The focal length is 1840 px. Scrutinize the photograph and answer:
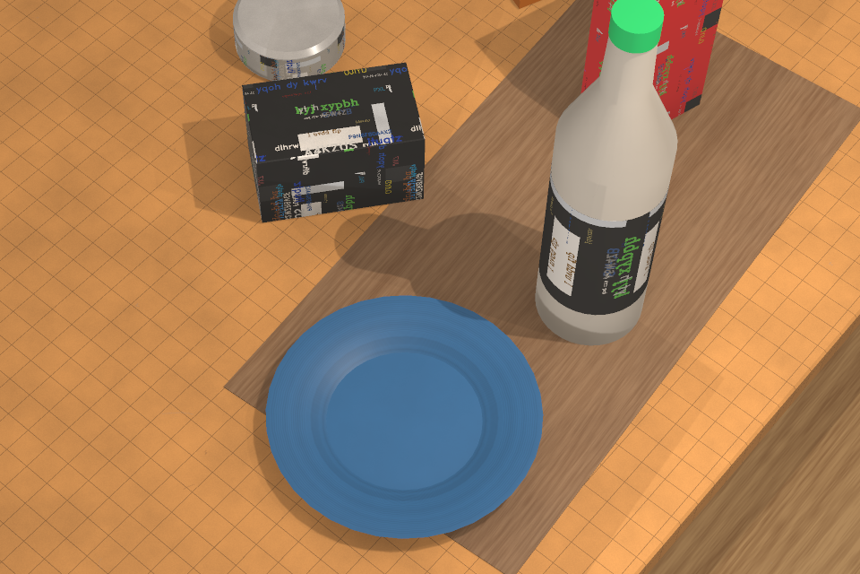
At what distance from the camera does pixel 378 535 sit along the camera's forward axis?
1179mm

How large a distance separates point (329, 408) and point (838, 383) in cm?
92.6

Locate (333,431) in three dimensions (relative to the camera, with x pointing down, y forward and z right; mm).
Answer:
(97, 1231, -65)

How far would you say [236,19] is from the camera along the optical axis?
54.70 inches

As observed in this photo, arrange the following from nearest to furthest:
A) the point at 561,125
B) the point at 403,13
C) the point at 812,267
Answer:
the point at 561,125 → the point at 812,267 → the point at 403,13

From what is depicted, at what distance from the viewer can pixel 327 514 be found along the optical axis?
118.6 centimetres

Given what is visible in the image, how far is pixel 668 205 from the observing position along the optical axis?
134.3 centimetres

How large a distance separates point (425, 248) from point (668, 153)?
9.79 inches

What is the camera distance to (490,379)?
1249 millimetres

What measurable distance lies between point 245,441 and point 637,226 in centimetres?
29.9

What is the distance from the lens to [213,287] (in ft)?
4.257

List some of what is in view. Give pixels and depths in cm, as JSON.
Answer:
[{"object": "box", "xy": [334, 142], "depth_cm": 127.8}, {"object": "can", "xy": [288, 36], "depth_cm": 137.9}]

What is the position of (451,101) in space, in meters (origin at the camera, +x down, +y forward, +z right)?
(-0.140, 1.393, 0.016)

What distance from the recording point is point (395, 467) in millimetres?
1217

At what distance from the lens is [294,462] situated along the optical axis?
3.963 feet

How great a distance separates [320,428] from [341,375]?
4.4 cm

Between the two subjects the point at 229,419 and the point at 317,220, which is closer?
the point at 229,419

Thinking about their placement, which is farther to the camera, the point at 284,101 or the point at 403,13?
the point at 403,13
